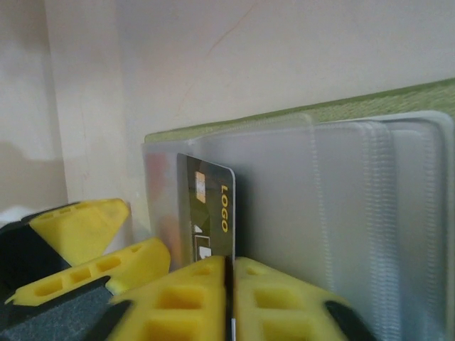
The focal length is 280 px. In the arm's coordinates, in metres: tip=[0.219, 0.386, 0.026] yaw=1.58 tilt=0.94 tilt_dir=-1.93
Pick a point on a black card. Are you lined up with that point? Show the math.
Black card: pixel (210, 214)
Spot straight below the gripper: (255, 260)
Gap right in the picture ~ -0.025 m
Gap up in the picture ~ 0.011 m
Picture right, in the arm's axes = (cos(yaw), sin(yaw)) = (cos(1.58), sin(1.58)) = (-0.009, 1.000)
Picture up, in the arm's axes = (-sin(yaw), cos(yaw)) = (-1.000, -0.009)
Move = gap right * picture right + gap up * picture up = -0.025 * (-0.009, 1.000) + 0.011 * (-1.000, -0.009) = (-0.011, -0.025) m
Goal = tip + move = (0.219, 0.386) + (-0.011, -0.025) = (0.208, 0.361) m
Distance to move = sqrt((-0.011)**2 + (-0.025)**2) = 0.027 m
Lined up (within 0.02 m)? 0.027 >= 0.02, so no
